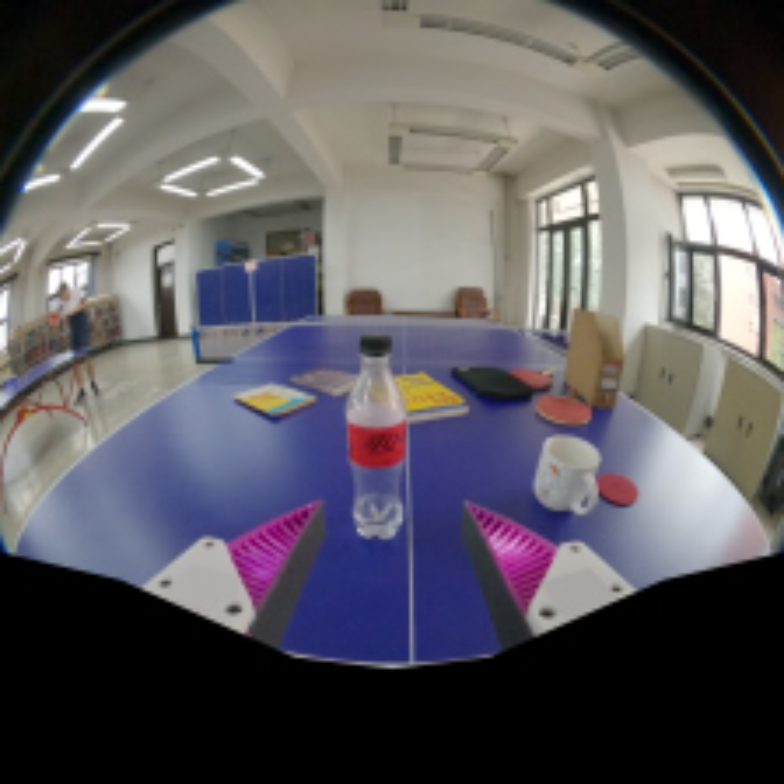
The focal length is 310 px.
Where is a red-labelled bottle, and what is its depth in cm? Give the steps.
Position in the image: (372, 411)
Edges: (348, 437), (404, 437)
Apparent size = 404 - 348 = 56 px
Real size ≈ 5.5 cm
Distance = focal length · real size / apparent size = 310 · 5.5 / 56 = 30.4 cm
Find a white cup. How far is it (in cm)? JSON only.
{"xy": [565, 481], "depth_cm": 34.6}
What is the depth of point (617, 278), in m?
2.36
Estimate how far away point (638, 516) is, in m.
0.32
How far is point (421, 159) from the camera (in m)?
4.76
